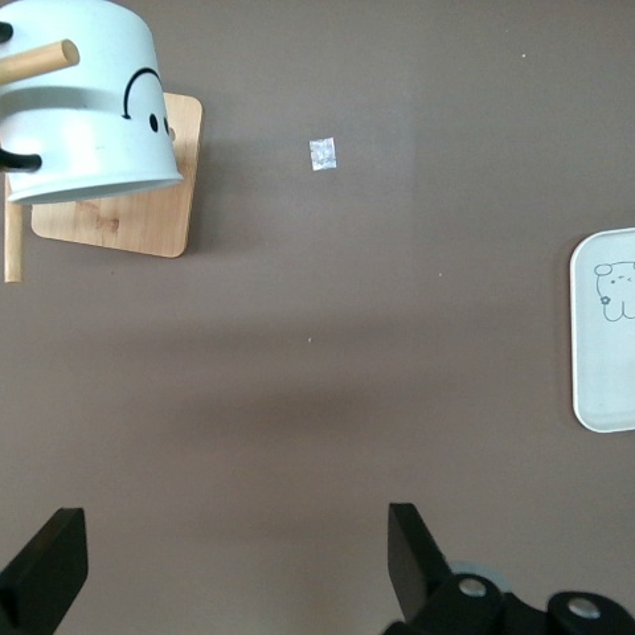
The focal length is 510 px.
- Tell me whether the cup located at (77,107) sits left of the fingers.
- Yes
- remaining TCP advance to the cup located at (77,107)?
- 9.0 cm
- In the camera on the hand, the cup located at (77,107) is how much up or down from the gripper center line?
- 15.7 cm up
